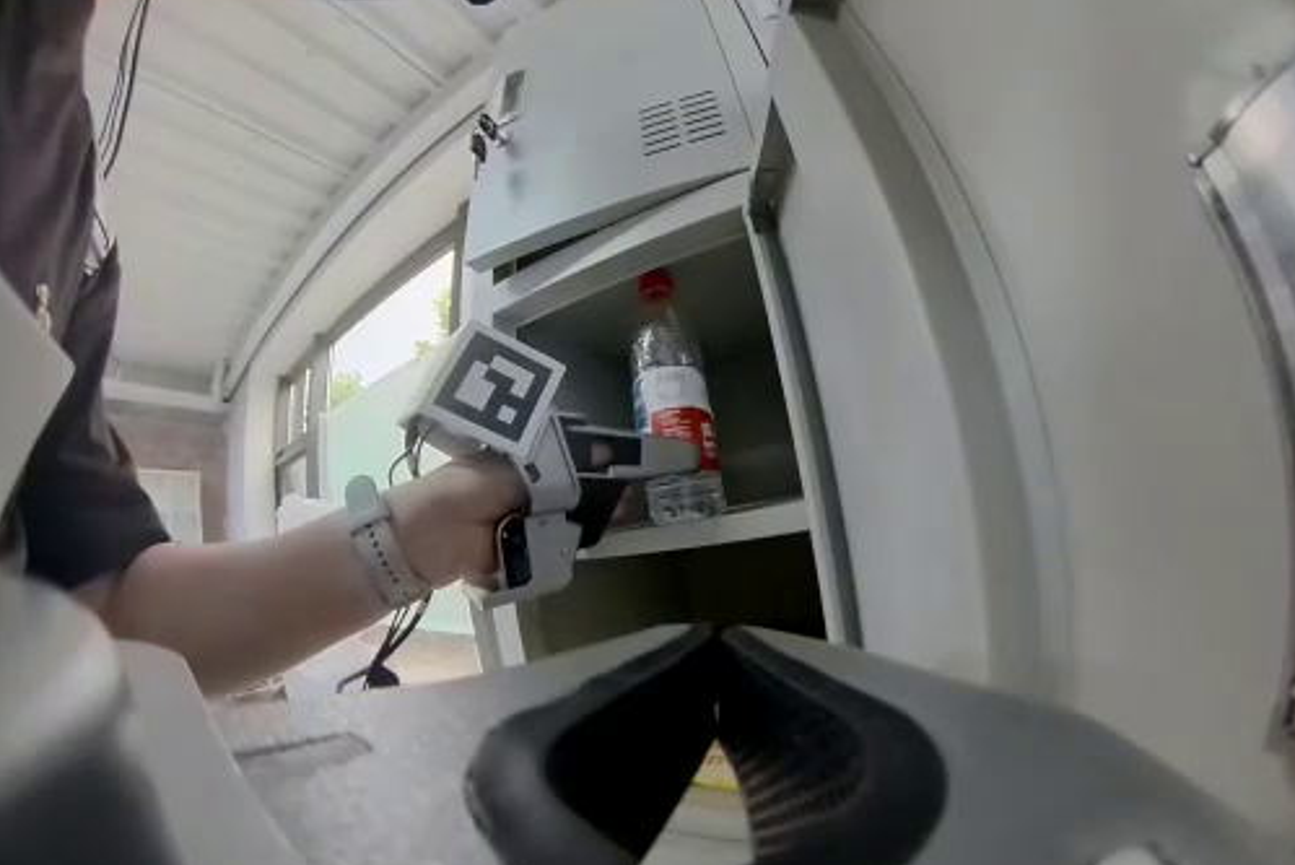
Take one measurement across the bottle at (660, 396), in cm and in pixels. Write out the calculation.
True size ~ 5.7 cm
Endpoints: (635, 401), (704, 390)
Size in pixels = sqrt((704 - 635)**2 + (401 - 390)**2) = 70 px
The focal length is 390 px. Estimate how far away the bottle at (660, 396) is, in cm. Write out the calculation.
Depth = focal length * true size / size in pixels = 390 * 5.7 / 70 = 31.8 cm
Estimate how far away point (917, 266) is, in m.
0.09
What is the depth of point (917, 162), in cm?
9.3
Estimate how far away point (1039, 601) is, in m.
0.07
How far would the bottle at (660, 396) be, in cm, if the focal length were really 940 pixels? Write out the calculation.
Depth = focal length * true size / size in pixels = 940 * 5.7 / 70 = 76.5 cm
